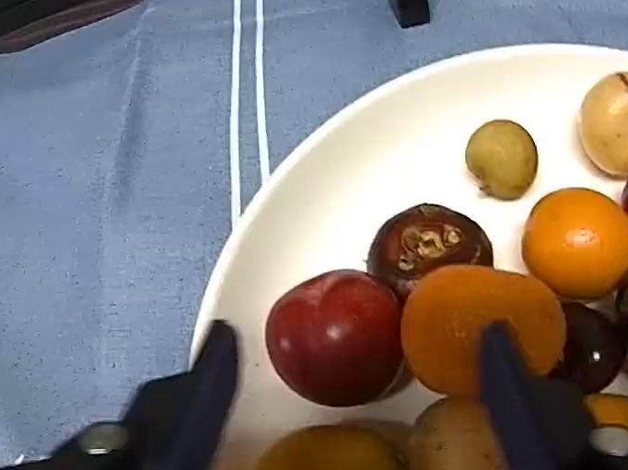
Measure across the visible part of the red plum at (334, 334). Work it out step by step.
Real span ~ 4.0 cm
Opposite edges: (329, 272), (340, 408)
Apparent span = sqrt((340 - 329)**2 + (408 - 272)**2) = 136 px
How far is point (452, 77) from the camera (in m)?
0.215
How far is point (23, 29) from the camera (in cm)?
33.0
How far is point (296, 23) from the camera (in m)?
0.296
